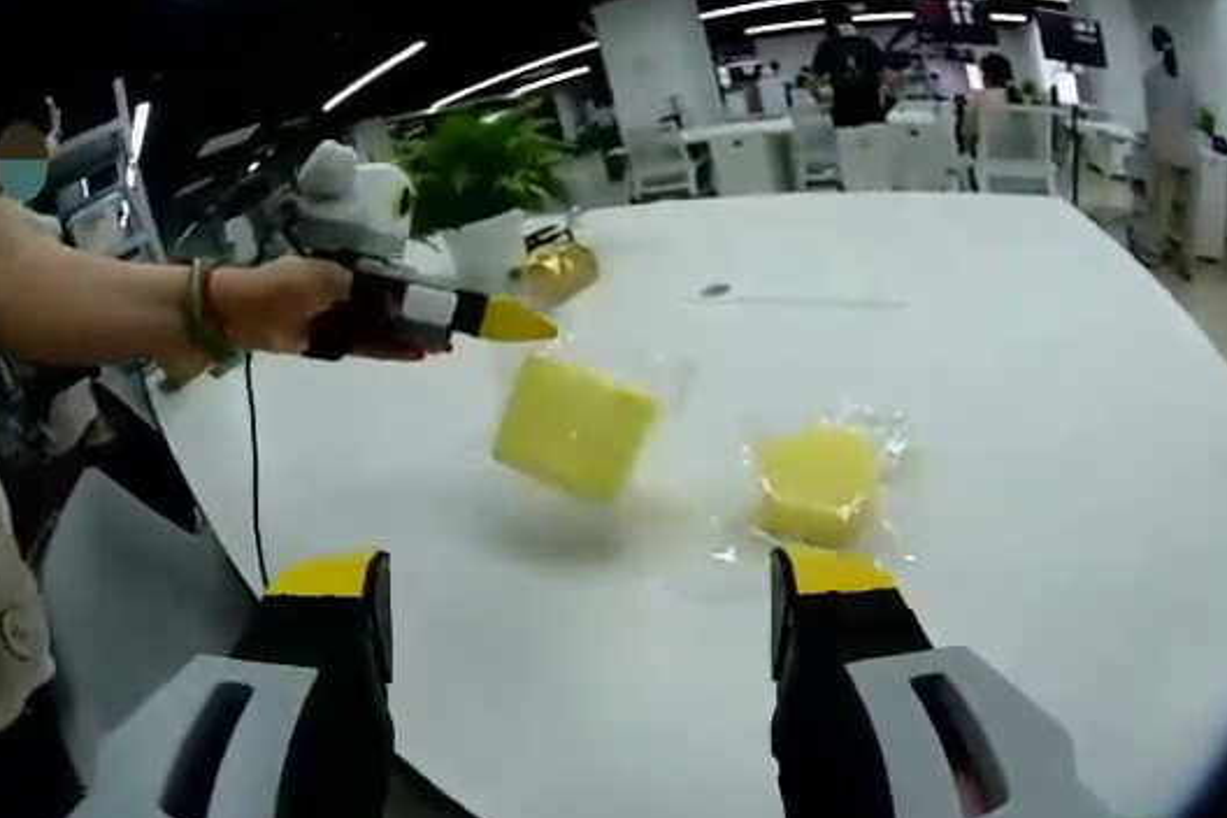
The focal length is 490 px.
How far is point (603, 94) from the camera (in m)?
4.888
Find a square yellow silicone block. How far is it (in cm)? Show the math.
Location: (577, 424)
Edges: (508, 400), (638, 456)
Apparent span = sqrt((638 - 508)^2 + (456 - 400)^2) = 142 px
Physical span: about 9.2 cm
Depth = focal length * physical span / apparent span = 490 * 9.2 / 142 = 31.7 cm
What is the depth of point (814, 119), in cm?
264.8
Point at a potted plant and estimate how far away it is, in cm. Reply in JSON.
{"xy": [484, 163], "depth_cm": 80.1}
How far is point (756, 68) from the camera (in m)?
4.732
